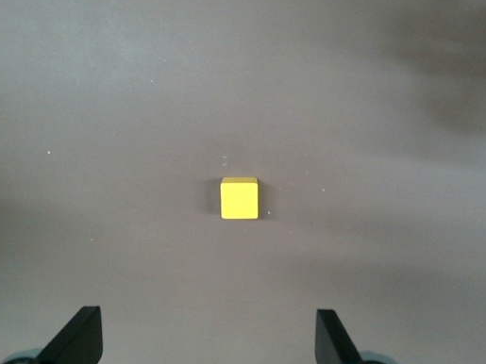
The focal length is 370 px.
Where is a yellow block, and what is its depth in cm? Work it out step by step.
Location: (239, 190)
Endpoints: (239, 177), (239, 219)
Size in pixels = 219 - 177 = 42 px
Physical size ~ 5.7 cm
Distance = focal length * physical size / size in pixels = 370 * 5.7 / 42 = 50.2 cm
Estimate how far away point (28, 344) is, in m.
0.617
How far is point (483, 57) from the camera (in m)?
0.485
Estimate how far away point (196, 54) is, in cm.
51.0
